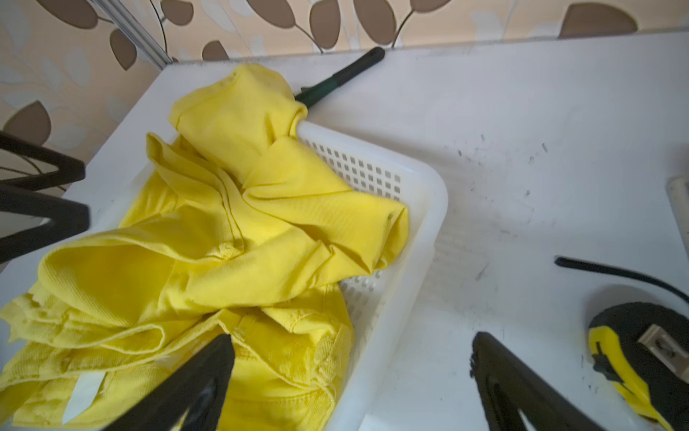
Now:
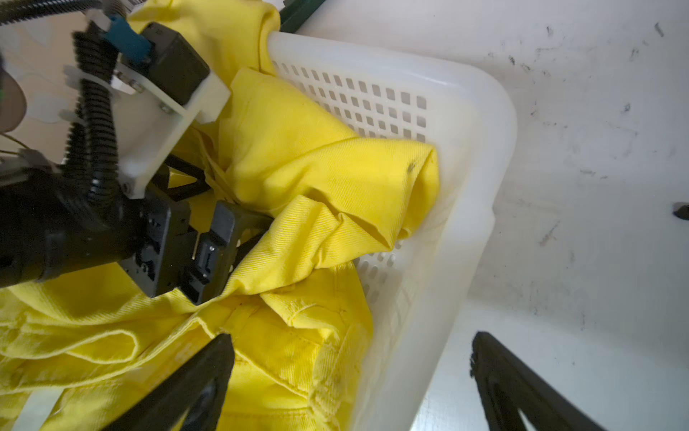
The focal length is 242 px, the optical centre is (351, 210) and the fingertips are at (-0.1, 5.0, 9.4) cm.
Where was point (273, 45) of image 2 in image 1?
[301, 128]
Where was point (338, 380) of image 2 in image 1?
[335, 358]
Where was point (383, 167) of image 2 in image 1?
[370, 214]
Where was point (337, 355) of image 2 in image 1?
[333, 343]
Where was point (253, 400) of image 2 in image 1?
[255, 390]
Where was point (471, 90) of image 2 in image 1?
[423, 177]
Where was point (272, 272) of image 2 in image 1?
[272, 290]
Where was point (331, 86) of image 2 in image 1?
[339, 159]
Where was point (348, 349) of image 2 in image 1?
[341, 340]
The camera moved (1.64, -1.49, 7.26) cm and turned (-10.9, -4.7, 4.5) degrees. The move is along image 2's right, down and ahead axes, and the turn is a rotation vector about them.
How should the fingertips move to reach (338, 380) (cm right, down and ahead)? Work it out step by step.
Match in image 1: (335, 358)
Lens distortion: small
Corrected for the turn = (335, 358) rotated by (10.9, 4.7, -4.5) degrees = (364, 301)
Parallax in y = 301 - 380 = -79 px
Pixels from centre = 301 - 210 = 91 px
Depth = (focal length * move down - pixels from centre * move ahead) / parallax = (242 * (-1.49) - 91 * 7.26) / (-79) = (-360.58 - 660.66) / (-79) = -1021.24 / (-79) = 12.9 cm
Right of the camera ≈ -0.7 cm
Down from the camera ≈ 8.5 cm
Offset = (right, down, depth) - fingertips = (-0.7, 8.5, 12.9) - (-0.1, 5.0, 9.4) = (-0.6, 3.5, 3.5) cm
If I closed now, would that point be between the fingertips? no
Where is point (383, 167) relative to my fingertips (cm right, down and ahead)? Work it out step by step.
Match in image 1: (370, 214)
Lens distortion: small
Corrected for the turn = (370, 214) rotated by (10.9, 4.7, -4.5) degrees = (389, 165)
Parallax in x = 389 - 383 = 6 px, too small to triangulate
Estimated depth ≈ 16.9 cm
Right of the camera ≈ 2.3 cm
Down from the camera ≈ -2.8 cm
Offset = (right, down, depth) - fingertips = (2.3, -2.8, 16.9) - (-0.1, 5.0, 9.4) = (2.4, -7.8, 7.5) cm
If I closed now, would that point be between the fingertips? no
